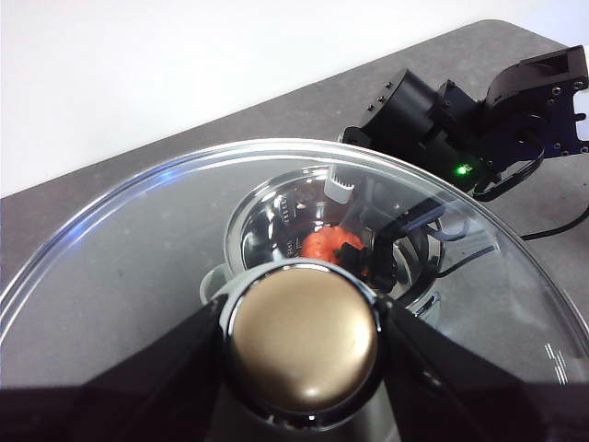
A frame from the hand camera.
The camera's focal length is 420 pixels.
- the lid seen at (120, 276) distance from lens (mm): 184
- the lid seen at (120, 276) → the spot at pixel (181, 38) length (mm): 676
- depth reading for the spot at pixel (181, 38) (mm): 747
- nearest pick (the spot at pixel (214, 143), the spot at pixel (63, 360)): spot at pixel (63, 360)
- depth reading for the spot at pixel (29, 82) (mm): 662
- deeper object, the spot at pixel (548, 123) vs the spot at pixel (254, 110): spot at pixel (254, 110)
- viewer distance to the spot at pixel (176, 107) (mm): 826
- straight-line distance the spot at pixel (29, 82) to the spot at pixel (254, 110) (mm): 411
